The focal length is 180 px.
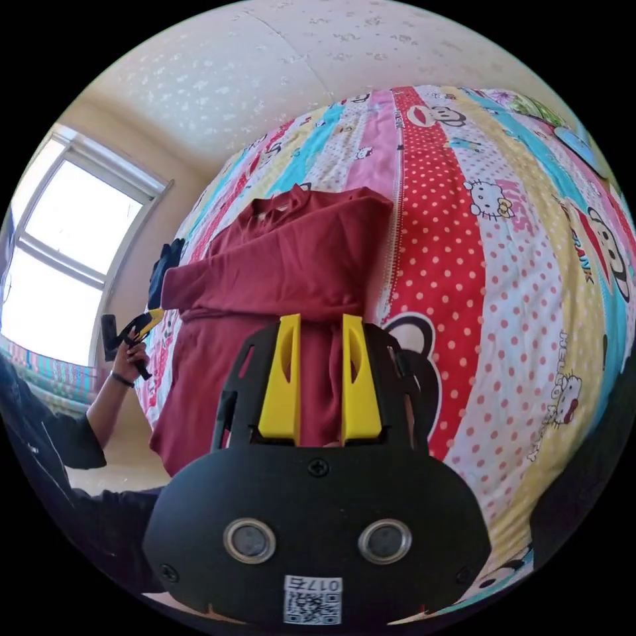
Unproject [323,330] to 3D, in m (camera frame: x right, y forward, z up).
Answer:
(0.007, 0.209, -0.006)

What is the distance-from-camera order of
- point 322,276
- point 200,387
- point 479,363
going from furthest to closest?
point 200,387
point 322,276
point 479,363

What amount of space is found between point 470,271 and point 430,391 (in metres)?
0.126

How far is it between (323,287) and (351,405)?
156 millimetres

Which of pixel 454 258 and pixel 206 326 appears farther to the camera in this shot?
pixel 206 326

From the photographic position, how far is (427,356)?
153 mm

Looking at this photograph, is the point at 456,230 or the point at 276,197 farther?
the point at 276,197

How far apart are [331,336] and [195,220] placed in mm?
1008

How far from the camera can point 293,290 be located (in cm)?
22.5

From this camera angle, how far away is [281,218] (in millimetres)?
294

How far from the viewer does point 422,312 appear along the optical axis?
0.166 metres

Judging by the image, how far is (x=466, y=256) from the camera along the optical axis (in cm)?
15.2

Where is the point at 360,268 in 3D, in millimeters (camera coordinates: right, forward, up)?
(49, 201, 63)

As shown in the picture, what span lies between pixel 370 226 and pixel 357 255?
0.040 meters

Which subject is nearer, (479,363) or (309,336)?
(479,363)

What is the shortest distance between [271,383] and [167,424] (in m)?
0.460

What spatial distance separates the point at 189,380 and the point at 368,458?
1.274 ft

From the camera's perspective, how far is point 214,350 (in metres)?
0.302

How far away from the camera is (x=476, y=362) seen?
0.128m

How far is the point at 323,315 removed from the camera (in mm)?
201

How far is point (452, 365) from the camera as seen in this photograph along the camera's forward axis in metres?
0.139

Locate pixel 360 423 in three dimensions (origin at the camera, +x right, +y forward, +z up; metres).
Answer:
(0.016, 0.062, -0.037)

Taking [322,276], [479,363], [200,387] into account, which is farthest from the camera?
[200,387]
